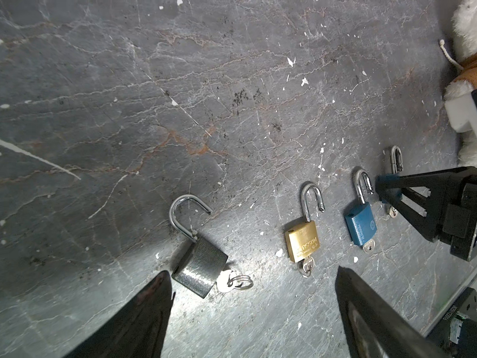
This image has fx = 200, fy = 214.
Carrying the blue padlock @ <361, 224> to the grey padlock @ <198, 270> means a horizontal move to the left in the frame.
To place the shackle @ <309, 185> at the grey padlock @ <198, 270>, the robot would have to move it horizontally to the left in the image.
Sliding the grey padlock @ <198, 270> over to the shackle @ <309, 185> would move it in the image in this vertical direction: up.
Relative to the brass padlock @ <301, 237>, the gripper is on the left.
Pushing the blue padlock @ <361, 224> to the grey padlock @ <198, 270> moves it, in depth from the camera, closer
